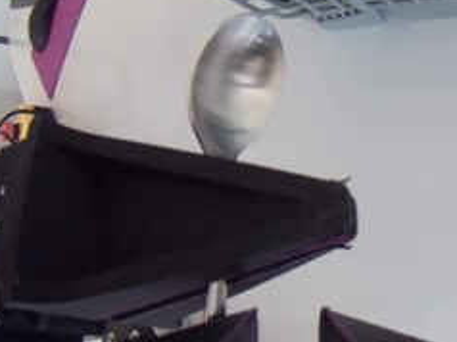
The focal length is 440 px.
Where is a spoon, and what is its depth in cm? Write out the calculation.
Location: (240, 66)
Edges: (193, 73), (275, 100)
Size in pixels = √((275 - 193)² + (100 - 73)²) = 86 px
True size ≈ 2.2 cm
Depth = focal length × true size / size in pixels = 440 × 2.2 / 86 = 11.3 cm
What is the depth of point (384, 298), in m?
0.247
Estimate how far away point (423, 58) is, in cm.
23.3
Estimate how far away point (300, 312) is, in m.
0.288
